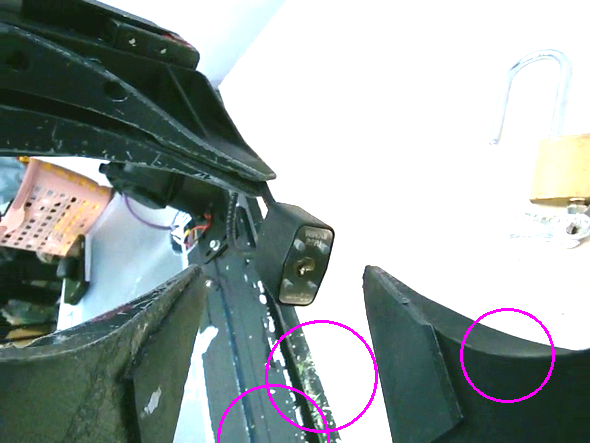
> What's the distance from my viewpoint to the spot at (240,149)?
7.5 in
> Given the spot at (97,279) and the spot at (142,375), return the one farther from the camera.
The spot at (97,279)
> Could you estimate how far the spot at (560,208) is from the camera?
9.4 in
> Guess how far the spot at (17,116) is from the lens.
5.6 in
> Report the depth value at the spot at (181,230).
21.9 in
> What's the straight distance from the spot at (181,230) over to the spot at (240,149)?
15.6 in
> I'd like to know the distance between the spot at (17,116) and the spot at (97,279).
26.6 in
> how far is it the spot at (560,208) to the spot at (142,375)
10.5 in
